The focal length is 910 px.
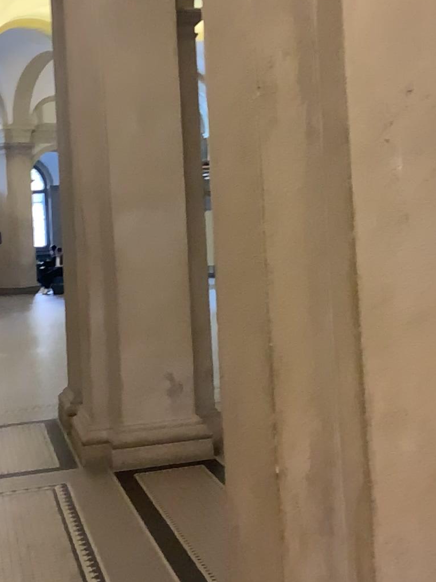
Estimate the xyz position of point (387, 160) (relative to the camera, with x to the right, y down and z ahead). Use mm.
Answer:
(445, -343, 2370)

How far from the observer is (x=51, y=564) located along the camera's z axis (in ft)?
14.9

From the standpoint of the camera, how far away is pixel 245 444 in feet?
9.17

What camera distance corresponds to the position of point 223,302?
2806mm

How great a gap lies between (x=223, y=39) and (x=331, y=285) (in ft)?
2.54

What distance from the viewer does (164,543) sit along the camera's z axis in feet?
15.7

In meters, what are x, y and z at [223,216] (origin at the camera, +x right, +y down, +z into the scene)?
(0.02, -0.22, 2.69)

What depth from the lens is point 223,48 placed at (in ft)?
8.48

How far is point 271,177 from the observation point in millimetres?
2546

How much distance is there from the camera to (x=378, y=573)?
2431 mm

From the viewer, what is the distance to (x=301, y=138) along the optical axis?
2497 millimetres

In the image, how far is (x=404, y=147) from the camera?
2.38 metres

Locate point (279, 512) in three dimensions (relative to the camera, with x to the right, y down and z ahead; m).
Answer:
(0.17, 0.61, 2.61)
